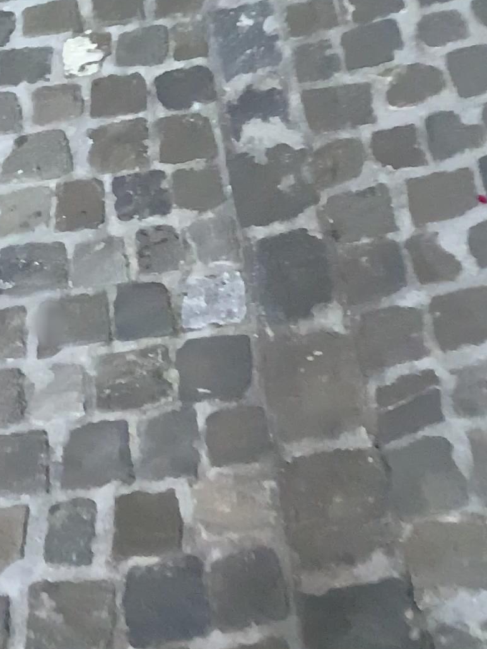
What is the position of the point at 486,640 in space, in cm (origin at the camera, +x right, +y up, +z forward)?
(27, -35, 109)

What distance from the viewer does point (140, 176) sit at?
1521 millimetres

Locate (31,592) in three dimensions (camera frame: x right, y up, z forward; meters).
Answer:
(-0.25, -0.32, 1.21)

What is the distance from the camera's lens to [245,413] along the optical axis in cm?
130

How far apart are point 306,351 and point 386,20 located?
609 millimetres

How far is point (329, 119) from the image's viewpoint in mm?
1516

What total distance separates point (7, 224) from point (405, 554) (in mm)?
768

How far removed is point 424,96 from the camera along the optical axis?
4.89 feet

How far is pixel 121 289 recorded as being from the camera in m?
1.42

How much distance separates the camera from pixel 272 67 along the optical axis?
1596mm

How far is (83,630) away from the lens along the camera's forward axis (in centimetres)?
118

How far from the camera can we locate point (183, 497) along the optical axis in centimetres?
125

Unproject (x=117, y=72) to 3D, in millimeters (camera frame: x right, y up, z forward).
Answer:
(-210, 419, 1643)

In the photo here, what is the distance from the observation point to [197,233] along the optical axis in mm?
1454

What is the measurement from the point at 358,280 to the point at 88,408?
15.9 inches
